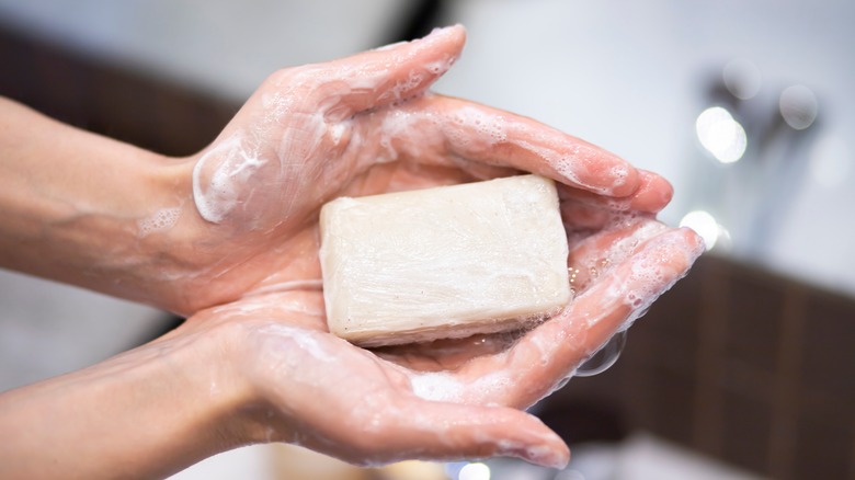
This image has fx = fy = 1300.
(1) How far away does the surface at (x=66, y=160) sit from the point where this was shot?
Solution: I'd say 45.1 centimetres.
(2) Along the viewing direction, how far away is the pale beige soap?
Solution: 42.9 centimetres from the camera.
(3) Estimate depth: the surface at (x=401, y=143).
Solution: It's 44.7 centimetres away.
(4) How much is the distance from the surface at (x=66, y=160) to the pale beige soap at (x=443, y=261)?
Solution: Roughly 13.7 centimetres.
